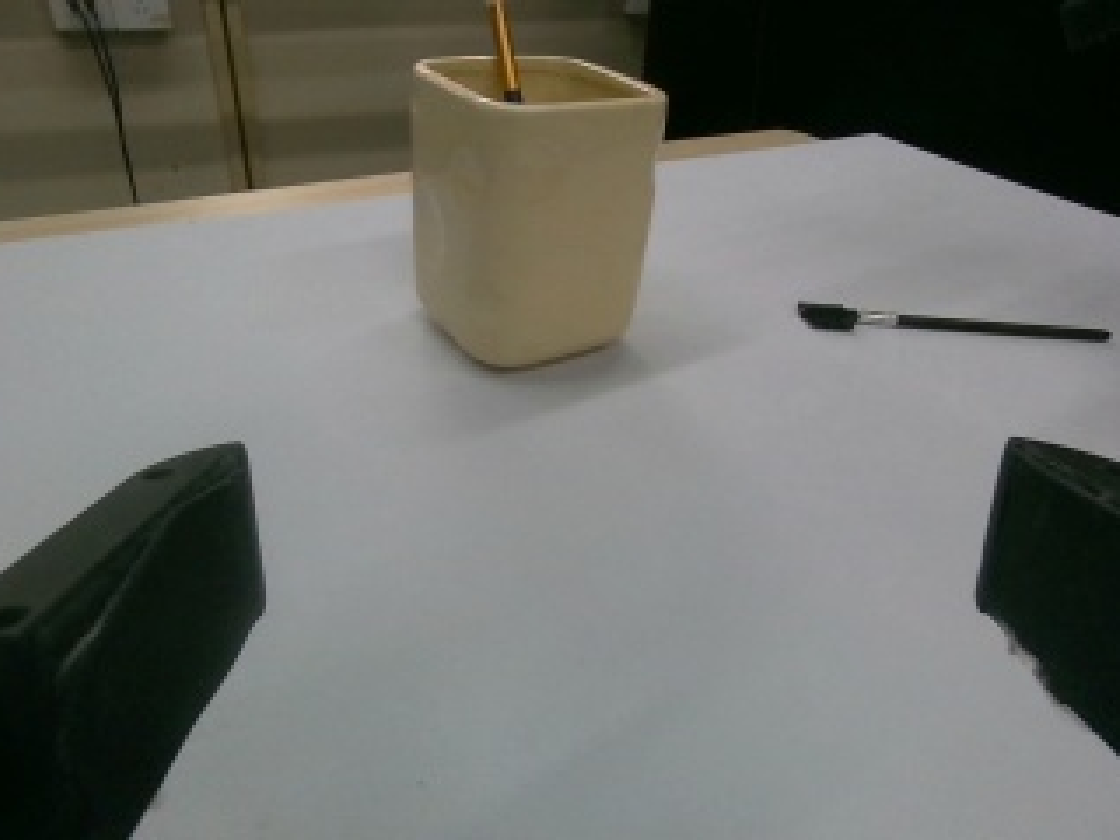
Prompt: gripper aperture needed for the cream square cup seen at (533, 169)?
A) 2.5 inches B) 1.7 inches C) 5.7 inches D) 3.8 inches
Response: D) 3.8 inches

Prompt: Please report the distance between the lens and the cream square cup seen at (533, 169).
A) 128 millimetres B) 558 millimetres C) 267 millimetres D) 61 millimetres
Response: C) 267 millimetres

